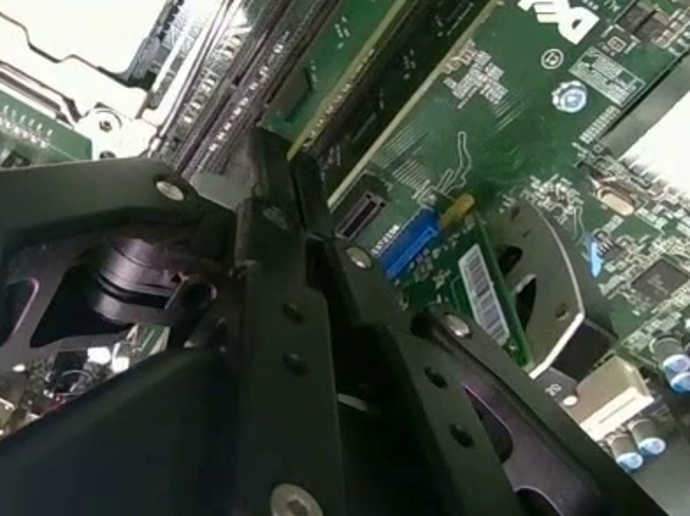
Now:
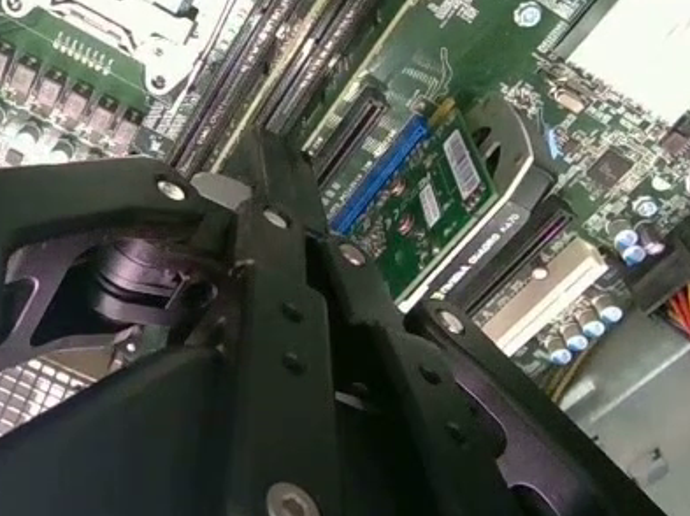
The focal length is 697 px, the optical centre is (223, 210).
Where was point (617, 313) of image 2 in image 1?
[659, 444]
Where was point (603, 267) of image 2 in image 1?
[647, 399]
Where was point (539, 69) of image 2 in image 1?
[581, 162]
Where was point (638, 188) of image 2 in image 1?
out of view
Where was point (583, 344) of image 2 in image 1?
hidden
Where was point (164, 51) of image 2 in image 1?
[112, 125]
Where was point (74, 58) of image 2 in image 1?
[5, 127]
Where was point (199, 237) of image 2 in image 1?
on the gripper
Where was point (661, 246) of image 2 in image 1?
out of view
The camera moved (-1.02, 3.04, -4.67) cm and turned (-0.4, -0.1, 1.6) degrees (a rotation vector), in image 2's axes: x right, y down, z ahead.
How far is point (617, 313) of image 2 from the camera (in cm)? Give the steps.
In image 1: (659, 444)
Lens distortion: small
Corrected for the turn = (659, 444) rotated by (0.4, 0.1, -1.6) degrees = (666, 427)
Disparity in y = 427 - 313 = 114 px
Pixels from centre = 427 - 210 = 217 px
Depth = (focal length * move down - pixels from centre * move ahead) / disparity = (697 * 3.04 - 217 * (-4.67)) / 114 = (2118.88 - (-1013.39)) / 114 = 3132.27 / 114 = 27.5 cm
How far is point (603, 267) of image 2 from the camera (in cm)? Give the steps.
In image 1: (647, 399)
Lens distortion: small
Corrected for the turn = (647, 399) rotated by (0.4, 0.1, -1.6) degrees = (653, 382)
Disparity in y = 382 - 267 = 115 px
Pixels from centre = 382 - 210 = 172 px
Depth = (focal length * move down - pixels from centre * move ahead) / disparity = (697 * 3.04 - 172 * (-4.67)) / 115 = (2118.88 - (-803.24)) / 115 = 2922.12 / 115 = 25.4 cm
